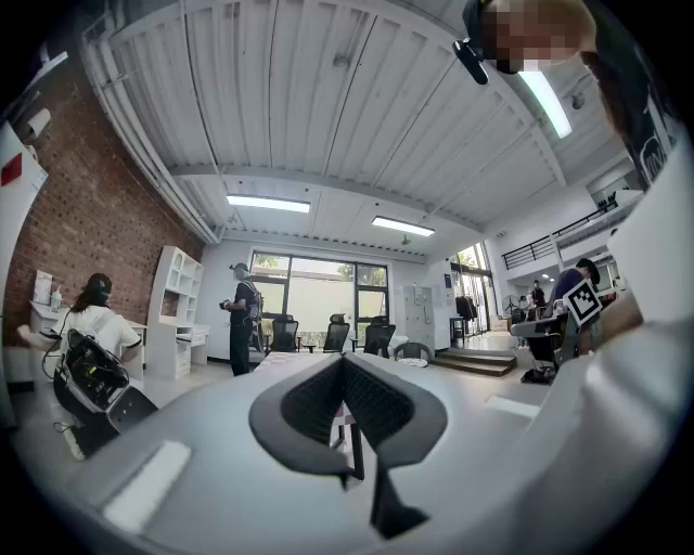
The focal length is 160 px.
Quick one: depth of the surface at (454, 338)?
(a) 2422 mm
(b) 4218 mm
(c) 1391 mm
(b) 4218 mm
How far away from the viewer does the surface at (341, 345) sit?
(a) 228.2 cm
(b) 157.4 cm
(a) 228.2 cm
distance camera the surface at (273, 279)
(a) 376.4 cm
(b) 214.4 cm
(a) 376.4 cm
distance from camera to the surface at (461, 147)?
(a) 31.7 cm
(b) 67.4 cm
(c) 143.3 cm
(c) 143.3 cm
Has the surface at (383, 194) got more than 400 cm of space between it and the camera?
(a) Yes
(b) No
(b) No
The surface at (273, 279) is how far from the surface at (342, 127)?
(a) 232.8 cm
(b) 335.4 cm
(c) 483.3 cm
(b) 335.4 cm
